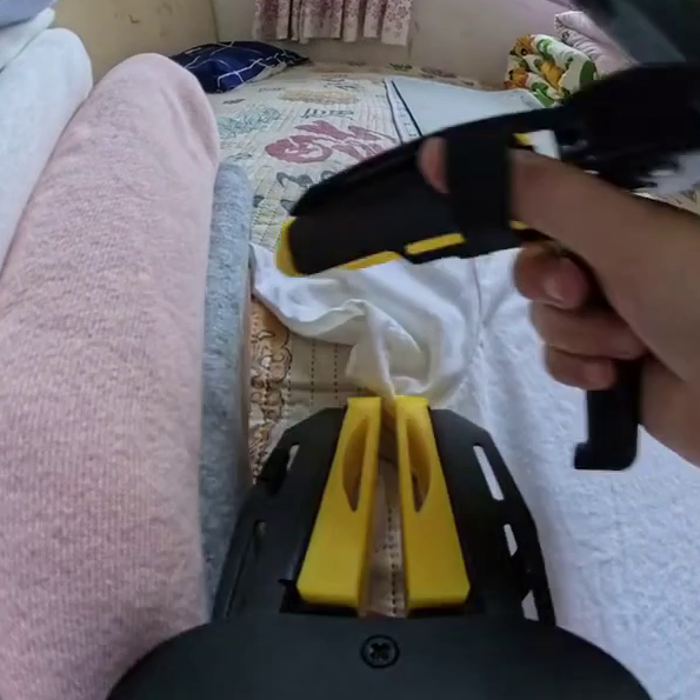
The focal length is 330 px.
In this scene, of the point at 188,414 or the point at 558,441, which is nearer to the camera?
the point at 188,414

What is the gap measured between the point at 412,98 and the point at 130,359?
36.05 inches

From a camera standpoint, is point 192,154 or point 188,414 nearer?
point 188,414

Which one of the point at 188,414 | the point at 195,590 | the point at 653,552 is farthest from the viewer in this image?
the point at 653,552

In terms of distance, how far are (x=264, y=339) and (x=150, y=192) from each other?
147 millimetres

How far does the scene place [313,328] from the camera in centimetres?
23.1

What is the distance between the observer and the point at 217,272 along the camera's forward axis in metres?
0.163

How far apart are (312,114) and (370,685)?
729mm

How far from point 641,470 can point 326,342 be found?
9.28 inches

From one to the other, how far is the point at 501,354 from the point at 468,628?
0.190 metres

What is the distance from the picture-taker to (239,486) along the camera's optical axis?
0.122 metres

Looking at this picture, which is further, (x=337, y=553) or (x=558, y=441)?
(x=558, y=441)

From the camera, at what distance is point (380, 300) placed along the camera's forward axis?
235mm

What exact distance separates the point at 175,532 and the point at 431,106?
2.877ft

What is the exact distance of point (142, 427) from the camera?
66 millimetres

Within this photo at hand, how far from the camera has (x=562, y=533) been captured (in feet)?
0.445

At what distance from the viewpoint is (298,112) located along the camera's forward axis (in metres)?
0.561

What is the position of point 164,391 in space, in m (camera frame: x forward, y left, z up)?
(0.077, 0.047, -0.009)

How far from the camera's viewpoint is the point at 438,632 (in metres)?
0.041

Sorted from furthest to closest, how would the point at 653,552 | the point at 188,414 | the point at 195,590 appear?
the point at 653,552, the point at 188,414, the point at 195,590

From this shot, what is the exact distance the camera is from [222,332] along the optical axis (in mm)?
148

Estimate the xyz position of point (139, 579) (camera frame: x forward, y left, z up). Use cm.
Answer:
(4.9, 4.4, -4.3)

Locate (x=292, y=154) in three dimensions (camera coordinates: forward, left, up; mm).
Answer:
(420, 84, 271)
